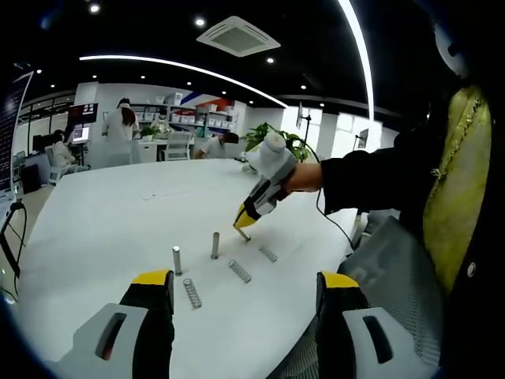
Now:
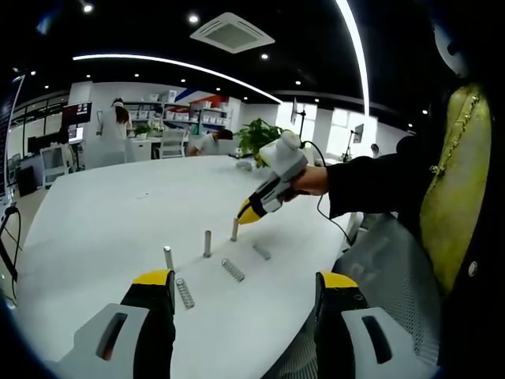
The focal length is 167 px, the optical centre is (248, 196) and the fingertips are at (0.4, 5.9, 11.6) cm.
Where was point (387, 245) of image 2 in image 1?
[389, 249]
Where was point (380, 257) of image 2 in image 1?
[383, 259]
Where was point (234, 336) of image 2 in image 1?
[240, 337]
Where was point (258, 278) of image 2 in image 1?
[264, 280]
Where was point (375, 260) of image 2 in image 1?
[377, 264]
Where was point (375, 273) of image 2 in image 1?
[377, 277]
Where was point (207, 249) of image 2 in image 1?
[215, 250]
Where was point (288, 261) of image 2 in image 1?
[293, 263]
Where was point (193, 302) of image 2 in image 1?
[200, 302]
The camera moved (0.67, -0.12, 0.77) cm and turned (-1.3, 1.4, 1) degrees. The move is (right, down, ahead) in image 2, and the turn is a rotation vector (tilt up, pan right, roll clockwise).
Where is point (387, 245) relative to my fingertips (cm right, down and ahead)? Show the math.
Match in image 1: (389, 249)
Lens distortion: too large to triangulate
Depth ≈ 21.5 cm
Right of the camera ≈ 25.0 cm
Down from the camera ≈ 9.0 cm
From the fingertips = (right, down, depth) − fingertips = (25.0, 9.0, 21.5) − (0.4, 5.9, 11.6) = (24.6, 3.1, 9.9) cm
Between the fingers? no
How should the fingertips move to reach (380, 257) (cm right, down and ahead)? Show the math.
Match in image 1: (383, 259)
Lens distortion: too large to triangulate
Depth ≈ 21.4 cm
Right of the camera ≈ 23.5 cm
Down from the camera ≈ 10.8 cm
From the fingertips = (right, down, depth) − fingertips = (23.5, 10.8, 21.4) − (0.4, 5.9, 11.6) = (23.1, 4.9, 9.8) cm
Between the fingers? no
